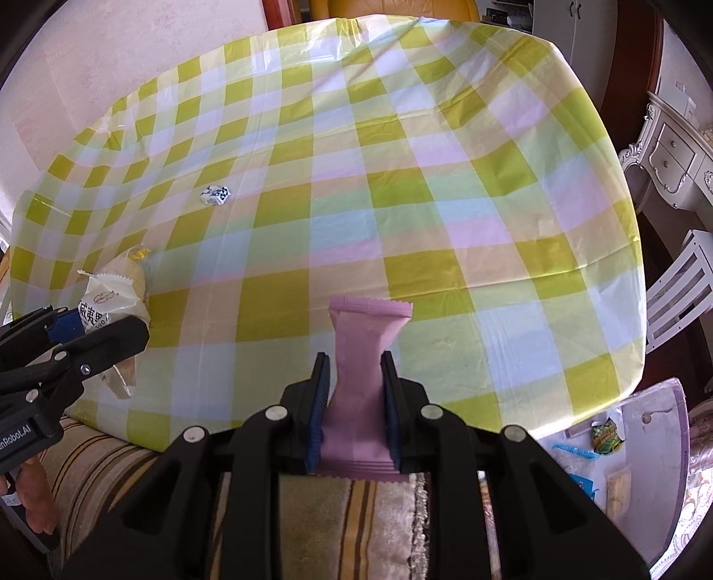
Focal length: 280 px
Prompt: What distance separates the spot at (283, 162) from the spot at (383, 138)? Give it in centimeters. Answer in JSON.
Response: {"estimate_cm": 12.4}

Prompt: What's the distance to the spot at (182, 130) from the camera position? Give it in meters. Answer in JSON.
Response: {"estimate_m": 0.376}

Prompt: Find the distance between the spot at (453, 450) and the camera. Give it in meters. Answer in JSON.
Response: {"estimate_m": 0.061}

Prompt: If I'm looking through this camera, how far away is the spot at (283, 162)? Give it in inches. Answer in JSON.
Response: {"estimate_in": 11.6}

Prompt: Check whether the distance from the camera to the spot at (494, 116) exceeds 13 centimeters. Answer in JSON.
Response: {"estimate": true}

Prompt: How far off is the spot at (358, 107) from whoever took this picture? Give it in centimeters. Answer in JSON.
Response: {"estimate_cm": 32.2}

